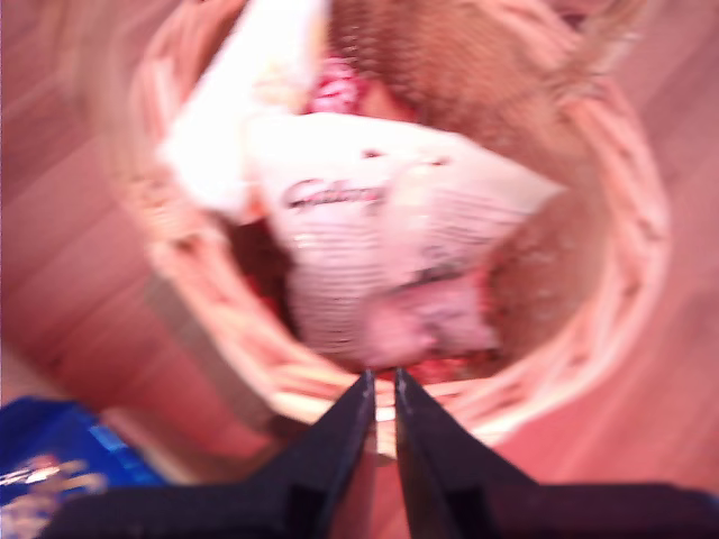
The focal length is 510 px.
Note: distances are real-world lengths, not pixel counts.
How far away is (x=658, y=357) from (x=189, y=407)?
261 millimetres

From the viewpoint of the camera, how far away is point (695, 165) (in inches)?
12.75

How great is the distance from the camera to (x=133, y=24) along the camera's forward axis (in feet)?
1.130

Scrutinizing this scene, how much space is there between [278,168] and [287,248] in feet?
0.105

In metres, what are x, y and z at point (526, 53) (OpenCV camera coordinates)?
(0.067, -0.094, 0.215)

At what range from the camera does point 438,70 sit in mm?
253

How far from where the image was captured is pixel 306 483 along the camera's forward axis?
3.02 inches

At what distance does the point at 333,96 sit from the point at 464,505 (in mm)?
190

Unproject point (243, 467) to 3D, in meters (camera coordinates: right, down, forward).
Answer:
(-0.065, 0.100, 0.265)

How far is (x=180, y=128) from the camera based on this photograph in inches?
7.03

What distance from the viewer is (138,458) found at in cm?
20.2

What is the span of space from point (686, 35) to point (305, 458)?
1.333ft

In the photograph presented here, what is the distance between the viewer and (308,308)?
0.213 meters

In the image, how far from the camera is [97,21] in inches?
13.57

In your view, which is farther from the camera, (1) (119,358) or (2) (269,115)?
(1) (119,358)

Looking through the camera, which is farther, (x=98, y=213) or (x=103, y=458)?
(x=98, y=213)
